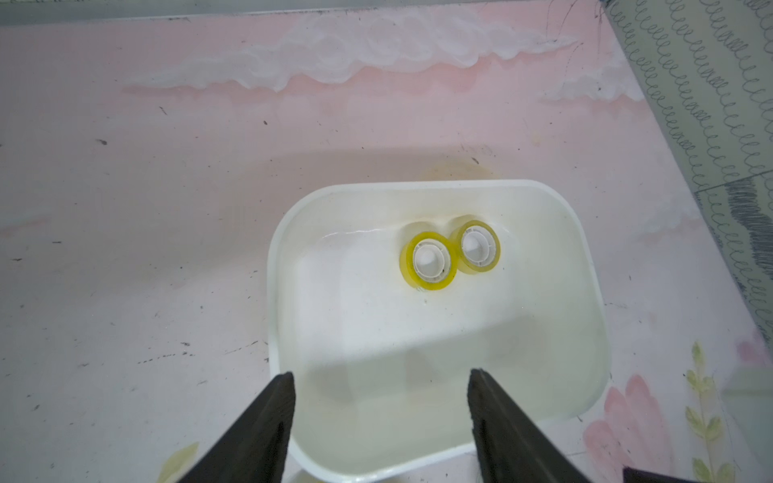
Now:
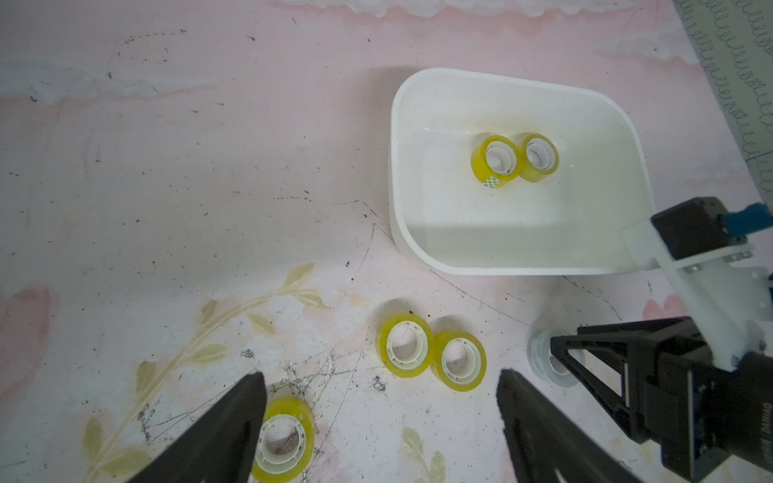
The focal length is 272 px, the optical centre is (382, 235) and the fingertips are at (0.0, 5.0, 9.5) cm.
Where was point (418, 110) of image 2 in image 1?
[321, 221]
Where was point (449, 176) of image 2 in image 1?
[373, 286]
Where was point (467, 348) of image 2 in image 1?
out of view
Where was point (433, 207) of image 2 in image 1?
[354, 333]
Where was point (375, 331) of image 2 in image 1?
out of view
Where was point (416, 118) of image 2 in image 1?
[322, 228]
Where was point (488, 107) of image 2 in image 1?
[409, 207]
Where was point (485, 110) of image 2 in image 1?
[406, 210]
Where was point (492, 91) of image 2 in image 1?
[409, 197]
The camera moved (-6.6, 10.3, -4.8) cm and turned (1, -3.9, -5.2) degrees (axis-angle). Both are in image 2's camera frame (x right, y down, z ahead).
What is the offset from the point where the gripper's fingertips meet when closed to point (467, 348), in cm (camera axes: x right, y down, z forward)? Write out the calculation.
In image 1: out of view, so can't triangulate
Depth ≈ 24.3 cm
Right of the camera ≈ 7.6 cm
Down from the camera ≈ 9.5 cm
From the fingertips = (right, down, depth) - fingertips = (7.6, 9.5, 24.3) - (0.0, 5.0, 9.5) = (7.6, 4.5, 14.8) cm
Between the fingers? no
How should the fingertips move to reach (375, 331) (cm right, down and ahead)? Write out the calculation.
In image 1: out of view, so can't triangulate
Depth ≈ 24.0 cm
Right of the camera ≈ -0.6 cm
Down from the camera ≈ 8.0 cm
From the fingertips = (right, down, depth) - fingertips = (-0.6, 8.0, 24.0) - (0.0, 5.0, 9.5) = (-0.6, 3.0, 14.5) cm
Between the fingers? no
